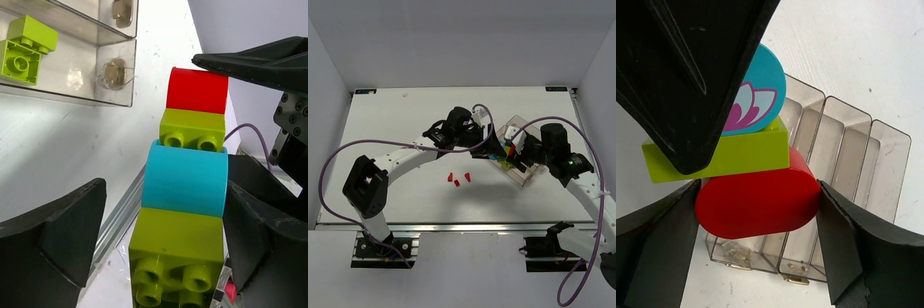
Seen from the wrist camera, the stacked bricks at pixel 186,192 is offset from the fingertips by 1.1 centimetres right.
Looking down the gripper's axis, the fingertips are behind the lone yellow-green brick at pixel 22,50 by 14.3 centimetres.
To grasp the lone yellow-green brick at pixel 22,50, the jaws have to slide left.
